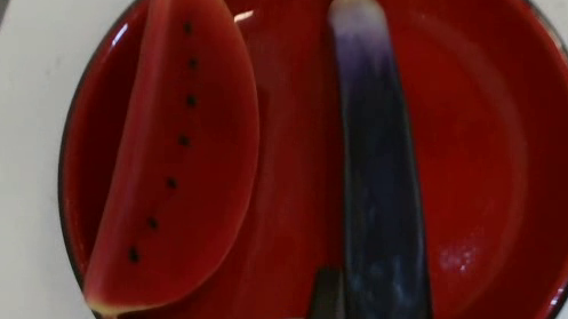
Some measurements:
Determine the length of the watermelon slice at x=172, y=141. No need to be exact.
Around 14 centimetres long.
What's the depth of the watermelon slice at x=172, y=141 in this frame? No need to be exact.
About 29 centimetres.
